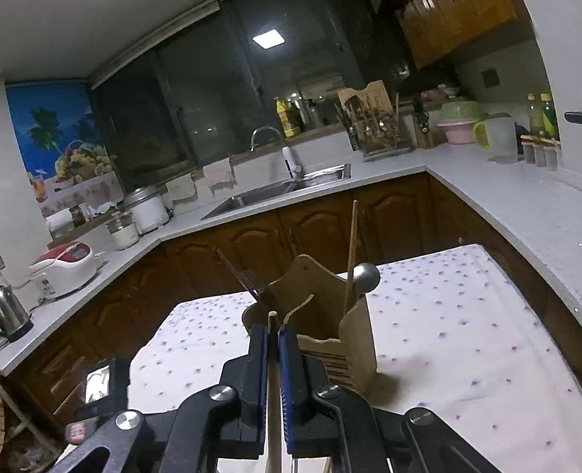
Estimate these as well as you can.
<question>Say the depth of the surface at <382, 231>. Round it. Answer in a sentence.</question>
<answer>The camera sees the surface at <382, 231> at a depth of 1.4 m.</answer>
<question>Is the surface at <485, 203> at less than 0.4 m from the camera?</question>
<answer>No</answer>
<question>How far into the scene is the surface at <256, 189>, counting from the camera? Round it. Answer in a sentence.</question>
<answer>Relative to the camera, the surface at <256, 189> sits at a depth of 2.0 m.</answer>
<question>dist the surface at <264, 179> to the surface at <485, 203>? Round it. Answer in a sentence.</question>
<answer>The 3D distance between the surface at <264, 179> and the surface at <485, 203> comes to 1.5 m.</answer>
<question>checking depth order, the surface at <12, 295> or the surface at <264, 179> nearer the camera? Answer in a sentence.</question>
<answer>Looking at the surface at <12, 295> and the surface at <264, 179>, the camera sits closer to the surface at <12, 295>.</answer>
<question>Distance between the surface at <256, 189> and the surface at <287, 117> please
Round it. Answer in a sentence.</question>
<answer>distance from the surface at <256, 189> to the surface at <287, 117> is roughly 0.5 m</answer>
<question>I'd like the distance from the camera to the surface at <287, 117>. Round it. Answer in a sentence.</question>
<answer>Along the camera's viewing axis, the surface at <287, 117> is 1.7 m out.</answer>
